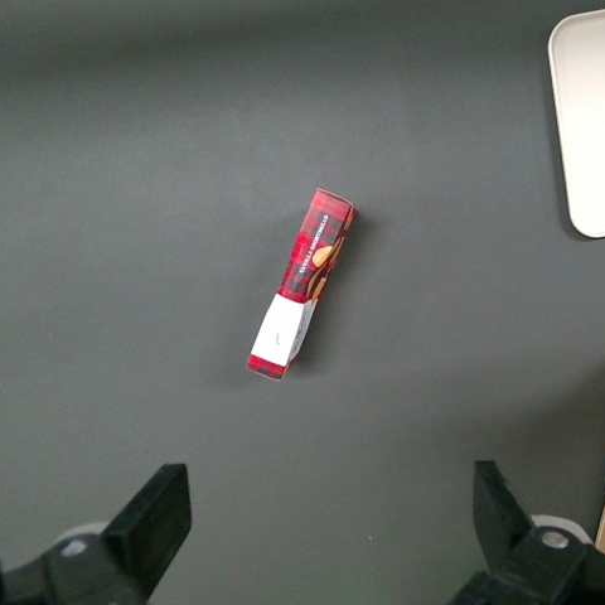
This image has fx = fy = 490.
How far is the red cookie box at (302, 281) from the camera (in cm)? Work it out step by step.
Actual size ≈ 20.9 cm
Endpoints: (265, 374), (337, 195)
Apparent size = √((337 − 265)² + (374 − 195)²) = 193 px
Distance from the camera = focal length × actual size ÷ apparent size = 490 × 20.9 ÷ 193 = 53.1 cm
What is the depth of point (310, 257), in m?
0.52
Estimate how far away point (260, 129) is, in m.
0.60
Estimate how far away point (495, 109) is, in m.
0.60
